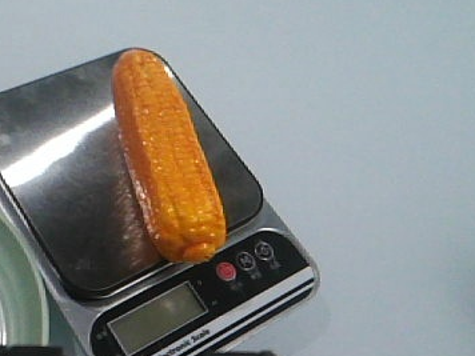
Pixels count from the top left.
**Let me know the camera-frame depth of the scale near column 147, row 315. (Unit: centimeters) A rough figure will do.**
36 centimeters.

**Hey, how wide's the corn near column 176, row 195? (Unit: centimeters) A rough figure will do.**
4 centimeters.

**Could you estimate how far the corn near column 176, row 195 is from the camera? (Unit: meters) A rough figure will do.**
0.33 meters.

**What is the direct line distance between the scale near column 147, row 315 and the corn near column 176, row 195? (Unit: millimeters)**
70 millimeters.

